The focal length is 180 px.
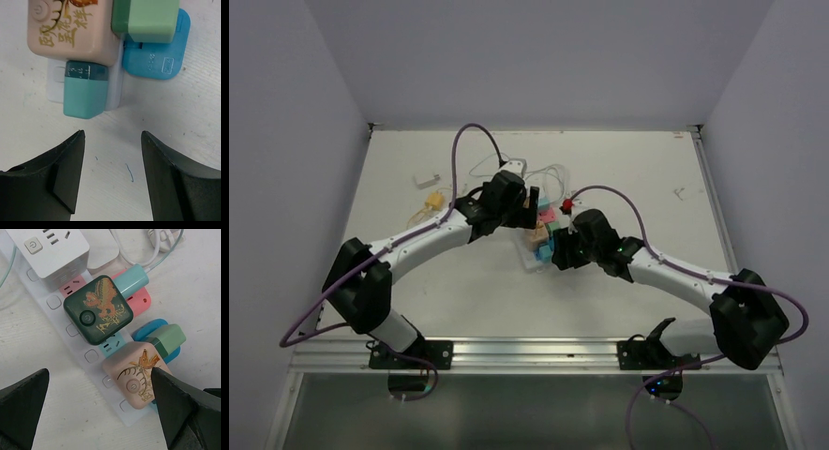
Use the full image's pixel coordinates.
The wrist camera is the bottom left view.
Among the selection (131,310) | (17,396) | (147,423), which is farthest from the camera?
(147,423)

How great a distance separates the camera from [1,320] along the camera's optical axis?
0.243m

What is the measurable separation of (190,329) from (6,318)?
0.914ft

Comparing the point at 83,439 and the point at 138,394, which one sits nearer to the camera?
the point at 138,394

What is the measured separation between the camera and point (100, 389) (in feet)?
0.888

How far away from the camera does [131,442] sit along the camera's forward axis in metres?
0.282

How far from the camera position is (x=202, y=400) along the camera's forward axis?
0.079 meters

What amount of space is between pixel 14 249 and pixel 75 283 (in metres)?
0.095

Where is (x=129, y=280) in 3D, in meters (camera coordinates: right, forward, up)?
(0.021, 0.200, 0.066)

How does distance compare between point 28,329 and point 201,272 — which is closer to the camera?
point 28,329

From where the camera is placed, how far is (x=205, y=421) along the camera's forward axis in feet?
0.224

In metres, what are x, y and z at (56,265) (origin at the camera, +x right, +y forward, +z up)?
(-0.053, 0.172, 0.071)

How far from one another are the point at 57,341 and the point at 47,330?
20mm

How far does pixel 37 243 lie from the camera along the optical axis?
0.551 feet

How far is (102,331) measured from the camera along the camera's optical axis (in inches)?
6.97

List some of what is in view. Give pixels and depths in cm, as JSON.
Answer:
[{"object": "mint plug", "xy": [167, 339], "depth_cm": 21.3}, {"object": "white cube adapter", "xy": [47, 251], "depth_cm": 17.0}, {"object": "dark green cube plug", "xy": [98, 309], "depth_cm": 17.6}, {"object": "socket", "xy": [69, 288], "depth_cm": 24.2}, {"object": "peach cube plug", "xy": [137, 378], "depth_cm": 18.9}]

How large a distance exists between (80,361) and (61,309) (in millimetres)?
79

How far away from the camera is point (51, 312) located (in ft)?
0.817
